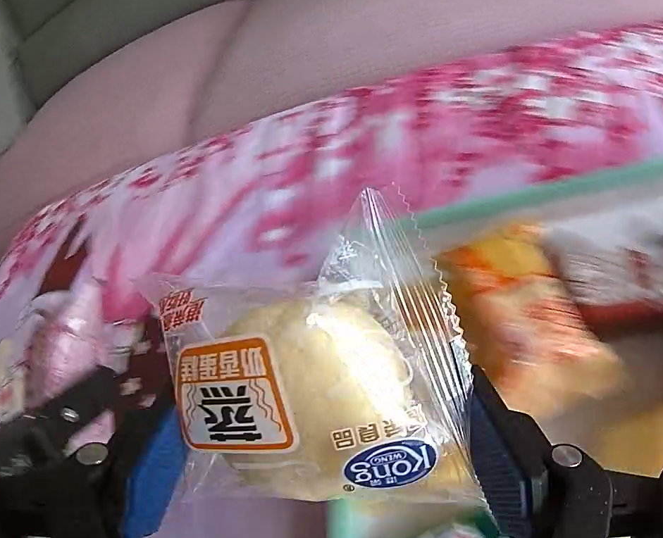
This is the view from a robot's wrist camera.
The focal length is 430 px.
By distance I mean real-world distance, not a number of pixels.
| line length point column 314, row 317 to point column 147, row 158 | 0.52 meters |
| point column 182, row 115 z-depth | 0.56 meters |
| point column 282, row 105 camera depth | 0.43 meters |
| deeper object, point column 652, row 262 vs point column 147, row 158 | point column 147, row 158 |
